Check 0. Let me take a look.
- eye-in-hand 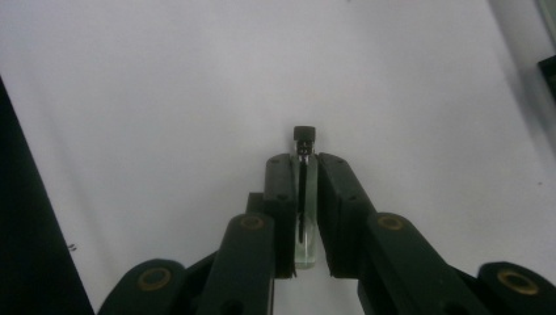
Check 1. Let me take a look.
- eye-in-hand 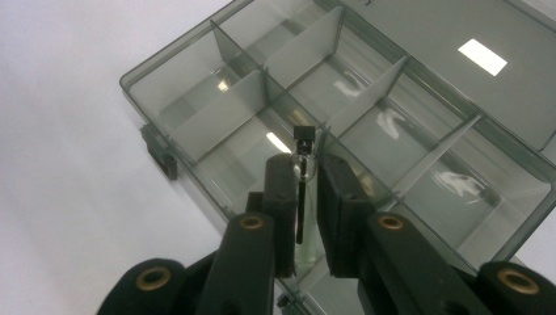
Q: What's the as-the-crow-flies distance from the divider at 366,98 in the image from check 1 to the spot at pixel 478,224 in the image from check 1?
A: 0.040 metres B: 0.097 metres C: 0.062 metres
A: B
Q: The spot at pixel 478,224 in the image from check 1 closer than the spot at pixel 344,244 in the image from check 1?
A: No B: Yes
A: A
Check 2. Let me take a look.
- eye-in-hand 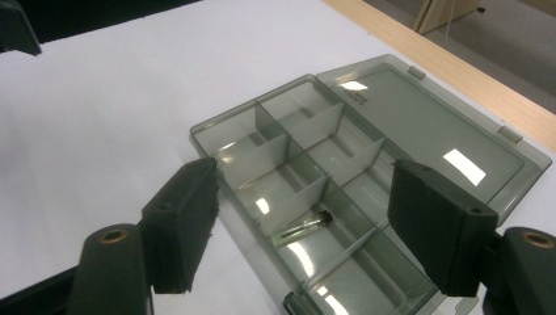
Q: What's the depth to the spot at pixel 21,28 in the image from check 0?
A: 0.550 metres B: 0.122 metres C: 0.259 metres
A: B
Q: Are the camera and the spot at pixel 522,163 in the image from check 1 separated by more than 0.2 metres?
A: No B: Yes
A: A
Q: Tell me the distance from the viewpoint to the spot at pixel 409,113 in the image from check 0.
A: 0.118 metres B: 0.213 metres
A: A
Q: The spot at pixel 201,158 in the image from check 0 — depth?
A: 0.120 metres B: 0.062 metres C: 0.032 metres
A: A
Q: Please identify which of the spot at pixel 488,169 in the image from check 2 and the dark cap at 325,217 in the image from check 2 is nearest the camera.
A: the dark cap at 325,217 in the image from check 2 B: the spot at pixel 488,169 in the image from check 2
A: A
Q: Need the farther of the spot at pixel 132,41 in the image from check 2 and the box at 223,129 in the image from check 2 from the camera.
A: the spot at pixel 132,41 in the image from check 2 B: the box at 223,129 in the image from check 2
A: A
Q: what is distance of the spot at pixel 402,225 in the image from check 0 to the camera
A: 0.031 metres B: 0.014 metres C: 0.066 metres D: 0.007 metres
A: C
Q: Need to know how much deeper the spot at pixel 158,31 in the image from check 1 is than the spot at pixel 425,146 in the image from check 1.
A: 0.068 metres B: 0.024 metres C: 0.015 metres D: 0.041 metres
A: D
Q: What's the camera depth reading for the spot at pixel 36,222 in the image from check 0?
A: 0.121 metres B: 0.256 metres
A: A
